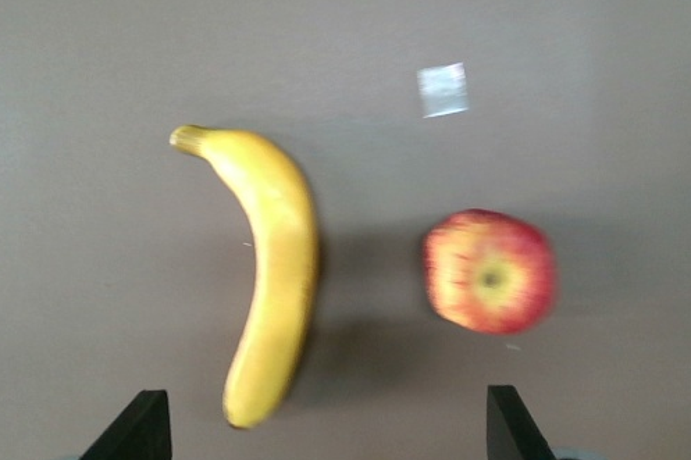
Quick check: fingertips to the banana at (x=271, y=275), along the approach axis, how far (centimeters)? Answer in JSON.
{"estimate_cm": 14.8}

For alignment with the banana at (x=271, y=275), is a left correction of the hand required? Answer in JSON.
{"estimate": true}

